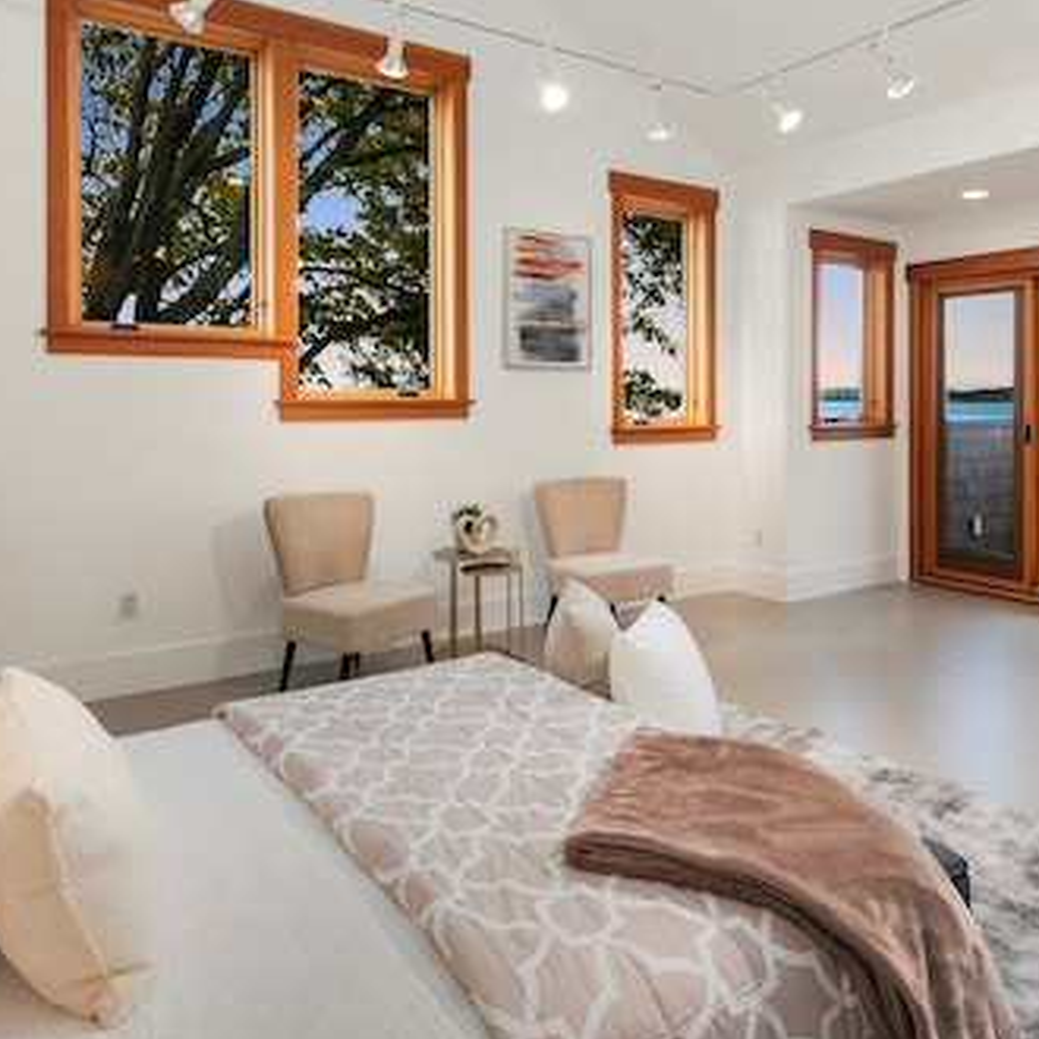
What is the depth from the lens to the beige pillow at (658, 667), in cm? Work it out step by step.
Opposite edges: (664, 602), (664, 729)
Physical span parallel to the image plane ≈ 33.4 cm
Span in pixels = 729 - 602 = 127 px
Focal length ≈ 930 px
Distance = focal length · physical span / span in pixels = 930 · 33.4 / 127 = 244.6 cm
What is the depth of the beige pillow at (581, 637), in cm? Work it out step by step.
Opposite edges: (590, 587), (572, 684)
Physical span parallel to the image plane ≈ 27.5 cm
Span in pixels = √((590 - 572)² + (684 - 587)²) = 99 px
Distance = focal length · physical span / span in pixels = 930 · 27.5 / 99 = 258.3 cm
